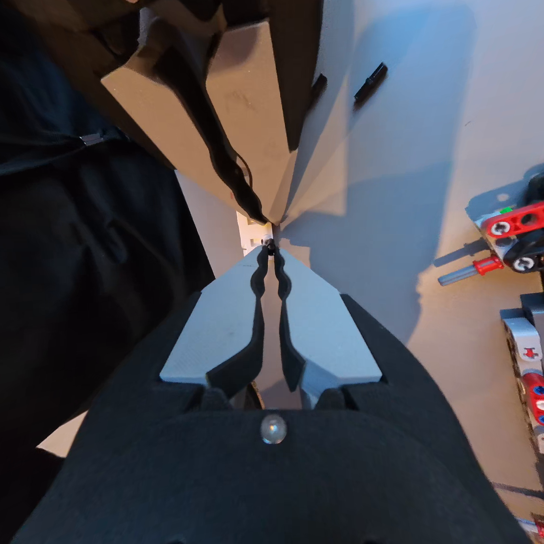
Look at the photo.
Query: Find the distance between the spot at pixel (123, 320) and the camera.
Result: 23 centimeters
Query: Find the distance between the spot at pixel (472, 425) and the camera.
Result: 14 centimeters
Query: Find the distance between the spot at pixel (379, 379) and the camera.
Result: 6 centimeters
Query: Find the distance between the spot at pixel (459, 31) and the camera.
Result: 9 centimeters
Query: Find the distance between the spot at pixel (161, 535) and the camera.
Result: 4 centimeters
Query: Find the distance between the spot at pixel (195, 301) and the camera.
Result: 9 centimeters
